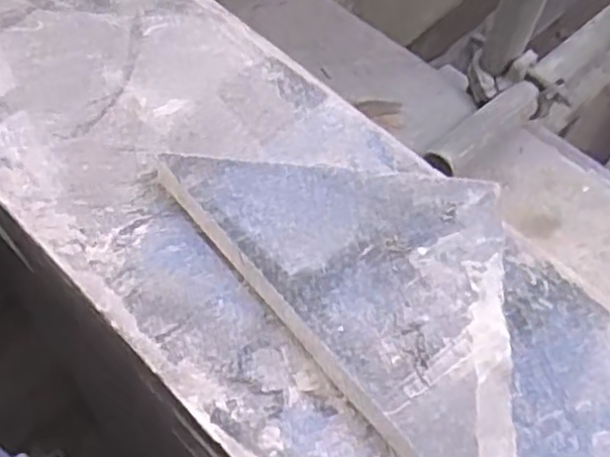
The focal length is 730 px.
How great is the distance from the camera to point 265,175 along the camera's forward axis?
0.411m

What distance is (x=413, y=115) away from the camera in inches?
38.40

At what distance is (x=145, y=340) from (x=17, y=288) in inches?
28.15

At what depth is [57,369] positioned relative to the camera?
1105mm

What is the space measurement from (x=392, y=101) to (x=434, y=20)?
0.704 meters

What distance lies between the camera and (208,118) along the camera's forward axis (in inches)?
17.61

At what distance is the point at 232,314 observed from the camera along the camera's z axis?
386 millimetres

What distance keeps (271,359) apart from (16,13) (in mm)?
294

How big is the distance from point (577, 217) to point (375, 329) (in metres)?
0.620

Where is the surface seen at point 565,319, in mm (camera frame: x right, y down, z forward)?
(133, 48, 400)

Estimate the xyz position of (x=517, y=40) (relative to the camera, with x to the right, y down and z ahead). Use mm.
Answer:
(255, -230, 936)

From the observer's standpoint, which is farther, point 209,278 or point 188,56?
point 188,56

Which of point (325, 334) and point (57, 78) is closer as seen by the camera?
point (325, 334)

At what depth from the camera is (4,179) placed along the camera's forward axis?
407mm

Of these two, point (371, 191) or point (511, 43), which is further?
point (511, 43)

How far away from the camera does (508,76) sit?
96.9 centimetres

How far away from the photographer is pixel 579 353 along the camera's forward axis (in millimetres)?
391

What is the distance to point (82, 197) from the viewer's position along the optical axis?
41.0cm

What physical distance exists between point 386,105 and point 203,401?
2.239 ft

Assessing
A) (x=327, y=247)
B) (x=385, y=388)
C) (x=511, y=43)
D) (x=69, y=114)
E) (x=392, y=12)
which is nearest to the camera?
(x=385, y=388)

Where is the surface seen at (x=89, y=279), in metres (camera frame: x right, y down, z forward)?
(-0.118, 0.028, 0.385)

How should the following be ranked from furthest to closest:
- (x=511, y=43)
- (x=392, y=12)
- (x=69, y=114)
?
(x=392, y=12) → (x=511, y=43) → (x=69, y=114)

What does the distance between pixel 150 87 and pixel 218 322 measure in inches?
6.55
